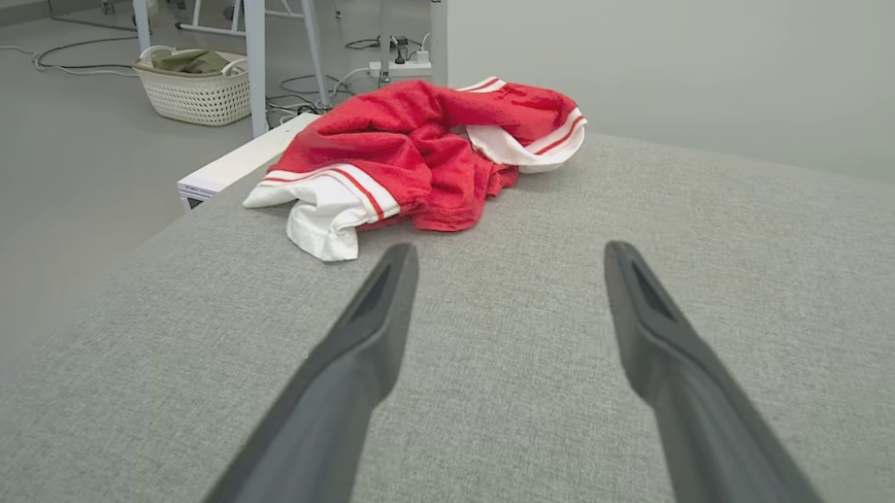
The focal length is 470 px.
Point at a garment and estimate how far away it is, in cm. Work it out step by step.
Location: (418, 150)
Edge pixels: (245, 205), (583, 116)
Size in pixels = sqrt((583 - 245)^2 + (205 - 116)^2) = 350 px
Physical size ≈ 27.0 cm
Depth = focal length * physical size / size in pixels = 470 * 27.0 / 350 = 36.3 cm
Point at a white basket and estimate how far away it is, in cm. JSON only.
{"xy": [203, 99], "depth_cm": 126.0}
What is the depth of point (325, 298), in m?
0.28
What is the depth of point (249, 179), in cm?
42.1
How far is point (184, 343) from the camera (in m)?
0.25
